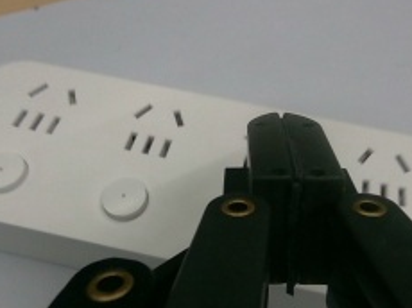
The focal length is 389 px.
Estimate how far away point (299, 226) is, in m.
0.084
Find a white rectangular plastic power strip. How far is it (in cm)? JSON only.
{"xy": [54, 142], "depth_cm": 13.6}
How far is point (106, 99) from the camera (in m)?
0.149
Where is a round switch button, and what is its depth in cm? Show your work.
Location: (124, 198)
Opposite edges: (101, 200), (147, 200)
Size in pixels = 147 - 101 = 46 px
Actual size ≈ 1.5 cm
Depth = focal length × actual size / size in pixels = 389 × 1.5 / 46 = 12.7 cm
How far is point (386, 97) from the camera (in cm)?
20.4
